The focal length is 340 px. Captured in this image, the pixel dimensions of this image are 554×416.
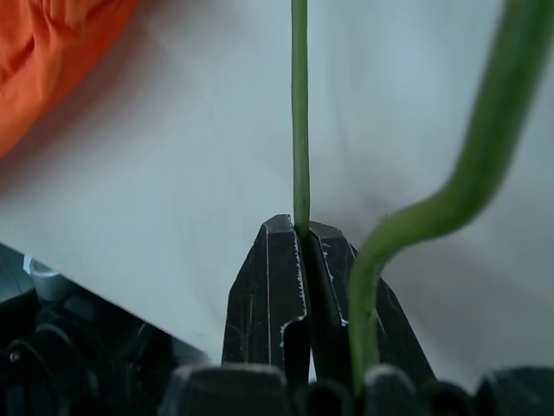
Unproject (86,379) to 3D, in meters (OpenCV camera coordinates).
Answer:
(-0.170, 0.156, 0.306)

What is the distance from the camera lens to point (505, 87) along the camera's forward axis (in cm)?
9.2

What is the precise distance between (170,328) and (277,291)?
14.0cm

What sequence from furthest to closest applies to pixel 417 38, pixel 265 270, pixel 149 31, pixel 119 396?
1. pixel 119 396
2. pixel 149 31
3. pixel 417 38
4. pixel 265 270

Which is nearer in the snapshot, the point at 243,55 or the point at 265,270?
the point at 265,270

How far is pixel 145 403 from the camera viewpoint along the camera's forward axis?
13.14 inches

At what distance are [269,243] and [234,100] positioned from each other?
0.273ft

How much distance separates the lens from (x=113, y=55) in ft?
0.536

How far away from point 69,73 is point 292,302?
138 millimetres

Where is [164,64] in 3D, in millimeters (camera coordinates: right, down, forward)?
(-48, -64, 152)

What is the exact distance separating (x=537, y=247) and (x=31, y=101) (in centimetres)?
19.6

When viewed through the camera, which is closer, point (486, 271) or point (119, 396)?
point (486, 271)

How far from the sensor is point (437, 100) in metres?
0.108

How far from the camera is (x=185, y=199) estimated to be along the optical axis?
0.528 feet

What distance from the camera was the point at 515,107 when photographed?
0.309ft

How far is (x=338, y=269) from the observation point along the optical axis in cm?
6.7

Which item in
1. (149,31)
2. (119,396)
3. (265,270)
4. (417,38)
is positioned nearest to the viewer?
(265,270)

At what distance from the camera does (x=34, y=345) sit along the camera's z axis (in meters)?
0.301

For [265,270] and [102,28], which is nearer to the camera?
[265,270]

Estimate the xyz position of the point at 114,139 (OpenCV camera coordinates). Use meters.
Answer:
(-0.081, -0.035, 0.174)

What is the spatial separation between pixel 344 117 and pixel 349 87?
1.0 cm

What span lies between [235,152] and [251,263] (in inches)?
3.18

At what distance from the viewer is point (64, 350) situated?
306 millimetres
